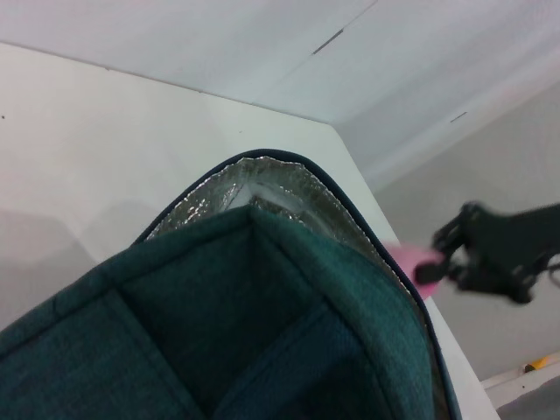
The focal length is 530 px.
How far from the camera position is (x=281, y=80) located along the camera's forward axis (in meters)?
0.647

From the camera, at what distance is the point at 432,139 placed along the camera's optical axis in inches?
52.75

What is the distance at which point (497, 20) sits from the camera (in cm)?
78.5

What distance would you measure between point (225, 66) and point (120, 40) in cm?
13.7

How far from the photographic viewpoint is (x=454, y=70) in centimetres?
91.3

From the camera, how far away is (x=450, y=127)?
1.302 m

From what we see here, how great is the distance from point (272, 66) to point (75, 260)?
1.142 feet

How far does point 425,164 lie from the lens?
1599 mm

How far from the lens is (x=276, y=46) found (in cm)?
57.0

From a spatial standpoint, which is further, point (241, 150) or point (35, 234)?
point (241, 150)

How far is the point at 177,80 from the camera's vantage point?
1.794ft

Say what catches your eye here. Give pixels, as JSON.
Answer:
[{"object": "peach", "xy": [403, 259]}]

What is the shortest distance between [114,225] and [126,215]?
1.7 cm

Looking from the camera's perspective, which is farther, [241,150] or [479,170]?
[479,170]

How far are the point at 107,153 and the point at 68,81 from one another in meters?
0.067

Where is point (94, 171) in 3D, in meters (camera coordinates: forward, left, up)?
(0.404, 0.136, 0.031)

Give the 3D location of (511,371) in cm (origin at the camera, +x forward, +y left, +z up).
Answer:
(152.9, -67.3, -45.2)

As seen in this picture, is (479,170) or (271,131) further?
(479,170)
